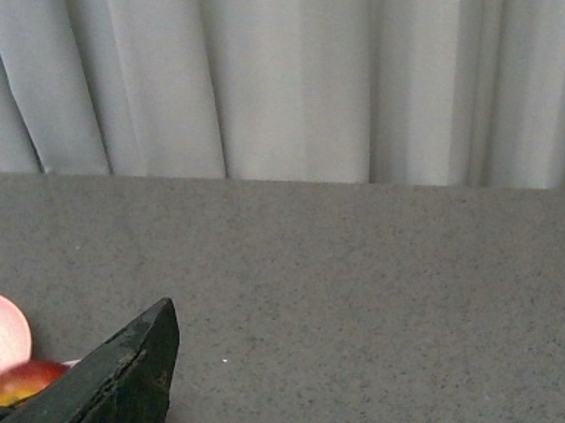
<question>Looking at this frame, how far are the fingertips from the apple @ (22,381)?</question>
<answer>35.5 centimeters</answer>
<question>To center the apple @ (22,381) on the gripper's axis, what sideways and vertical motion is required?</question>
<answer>left 21.8 centimeters, down 21.9 centimeters</answer>
